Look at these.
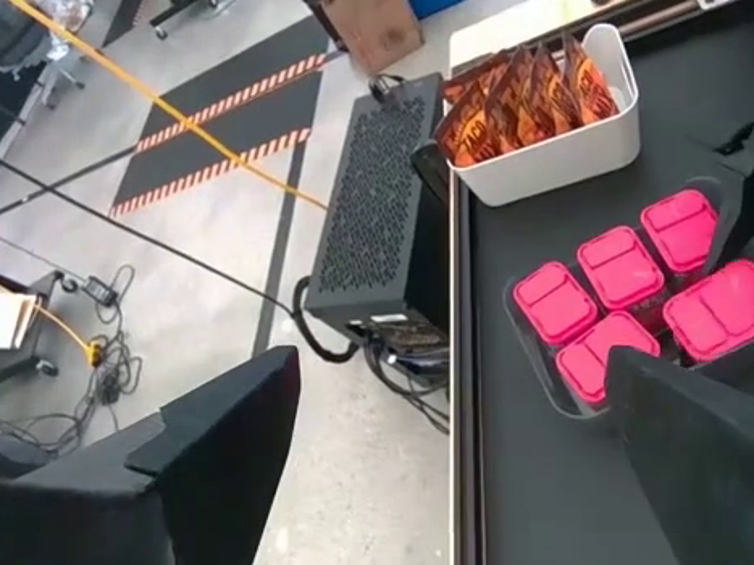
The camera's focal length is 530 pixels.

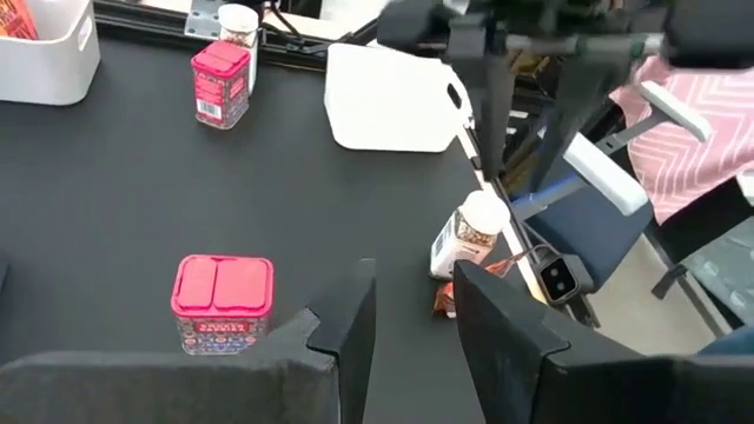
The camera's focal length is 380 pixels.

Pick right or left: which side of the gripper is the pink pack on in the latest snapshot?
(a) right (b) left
(b) left
